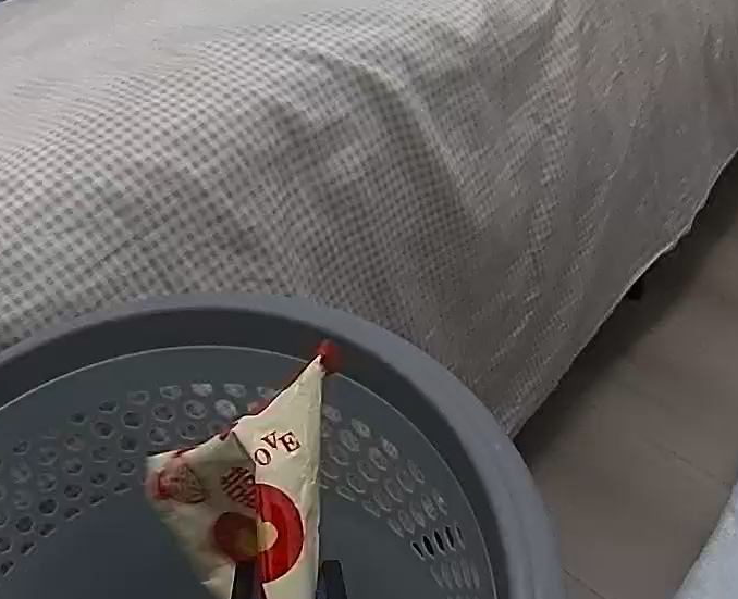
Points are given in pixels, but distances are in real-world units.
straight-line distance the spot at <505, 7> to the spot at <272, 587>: 442 millimeters.
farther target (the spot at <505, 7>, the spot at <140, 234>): The spot at <505, 7>.
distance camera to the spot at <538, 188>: 512 millimeters.
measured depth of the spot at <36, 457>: 259 millimeters.
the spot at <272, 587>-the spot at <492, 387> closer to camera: The spot at <272, 587>.
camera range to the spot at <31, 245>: 270 millimeters.
